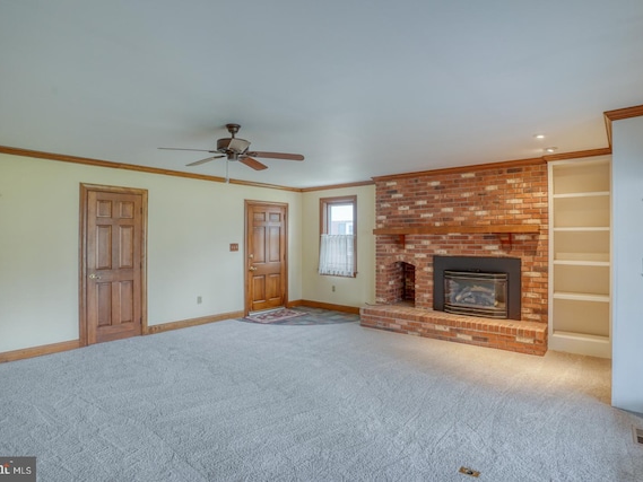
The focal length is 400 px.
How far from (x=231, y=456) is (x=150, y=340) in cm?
321

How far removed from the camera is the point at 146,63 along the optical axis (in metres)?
2.29

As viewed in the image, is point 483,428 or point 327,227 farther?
point 327,227

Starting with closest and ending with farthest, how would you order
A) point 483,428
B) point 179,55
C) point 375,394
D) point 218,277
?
point 179,55
point 483,428
point 375,394
point 218,277

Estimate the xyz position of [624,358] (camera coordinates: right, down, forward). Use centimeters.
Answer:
(235, 91, 311)

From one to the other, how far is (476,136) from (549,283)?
87.0 inches

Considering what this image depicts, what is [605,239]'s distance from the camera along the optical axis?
15.5 feet

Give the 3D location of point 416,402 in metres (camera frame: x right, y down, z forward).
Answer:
(0.77, 1.31, 3.25)

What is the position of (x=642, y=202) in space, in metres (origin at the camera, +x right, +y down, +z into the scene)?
(2.41, -0.29, 3.02)

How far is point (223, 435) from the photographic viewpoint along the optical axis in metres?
2.71

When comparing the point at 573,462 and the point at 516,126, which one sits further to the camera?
the point at 516,126

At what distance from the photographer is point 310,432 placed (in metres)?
2.74

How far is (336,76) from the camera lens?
8.08 ft

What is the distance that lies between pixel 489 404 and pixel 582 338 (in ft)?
7.22

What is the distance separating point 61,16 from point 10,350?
13.3 ft

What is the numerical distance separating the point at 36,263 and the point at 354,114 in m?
3.98

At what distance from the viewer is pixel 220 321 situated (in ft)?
20.9

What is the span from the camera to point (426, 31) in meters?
1.95

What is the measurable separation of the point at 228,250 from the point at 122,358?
2514mm

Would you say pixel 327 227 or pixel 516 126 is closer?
pixel 516 126

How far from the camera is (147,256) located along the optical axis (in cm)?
552

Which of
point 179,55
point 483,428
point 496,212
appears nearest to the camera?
point 179,55

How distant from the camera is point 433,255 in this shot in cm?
576
